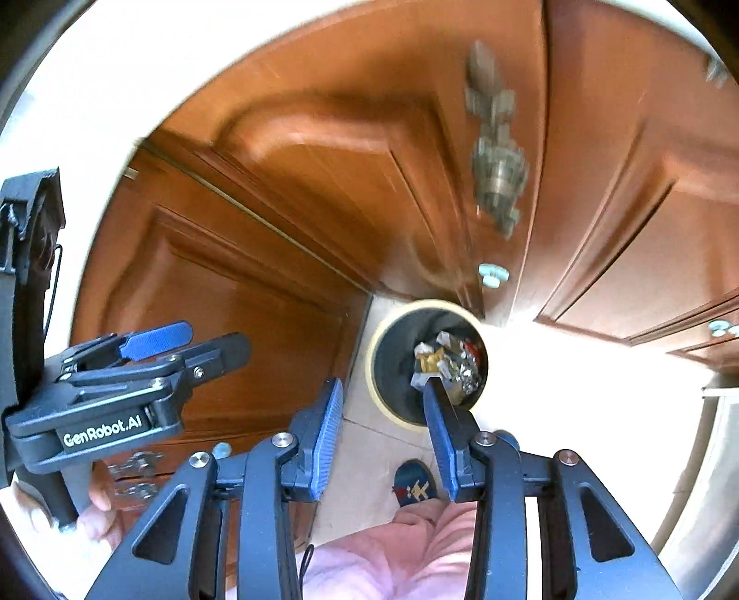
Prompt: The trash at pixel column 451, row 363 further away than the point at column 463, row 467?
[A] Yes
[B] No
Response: A

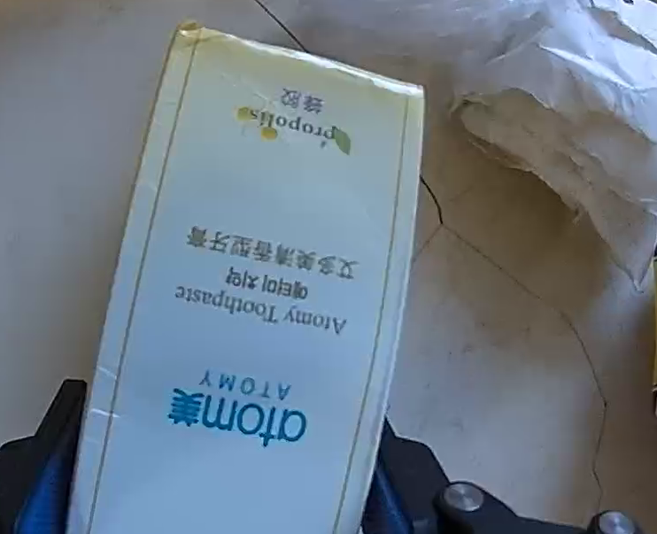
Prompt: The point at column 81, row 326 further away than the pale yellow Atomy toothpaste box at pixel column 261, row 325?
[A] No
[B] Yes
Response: B

